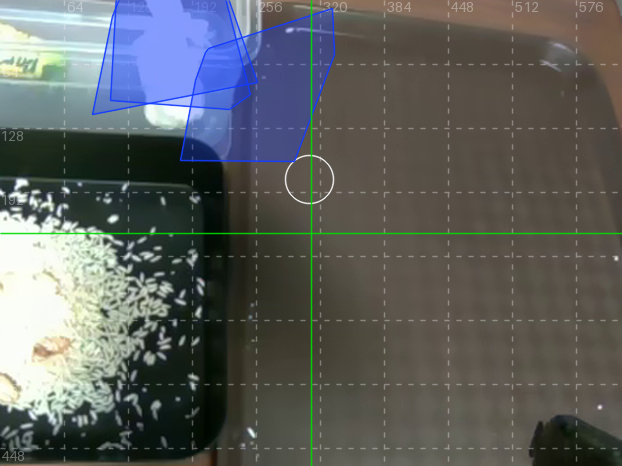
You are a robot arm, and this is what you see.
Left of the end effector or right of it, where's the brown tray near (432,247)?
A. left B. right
B
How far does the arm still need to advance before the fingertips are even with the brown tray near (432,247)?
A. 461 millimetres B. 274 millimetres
B
